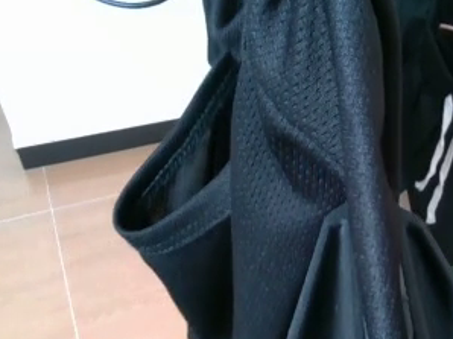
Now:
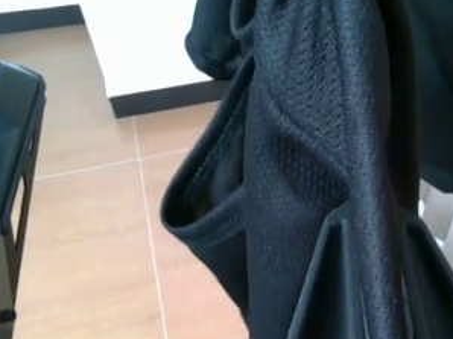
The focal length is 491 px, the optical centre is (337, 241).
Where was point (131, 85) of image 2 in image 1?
[39, 137]
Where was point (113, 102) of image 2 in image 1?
[20, 153]
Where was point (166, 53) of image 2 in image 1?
[76, 104]
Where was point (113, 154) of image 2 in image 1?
[22, 206]
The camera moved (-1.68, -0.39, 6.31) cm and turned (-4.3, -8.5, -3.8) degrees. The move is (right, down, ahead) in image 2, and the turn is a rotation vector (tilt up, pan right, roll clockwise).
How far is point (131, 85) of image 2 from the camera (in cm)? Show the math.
Same point in image 1: (39, 137)
Lens distortion: too large to triangulate
Depth ≈ 161.6 cm
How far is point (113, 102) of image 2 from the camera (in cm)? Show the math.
Same point in image 1: (20, 153)
Lens distortion: too large to triangulate
Depth ≈ 162.3 cm
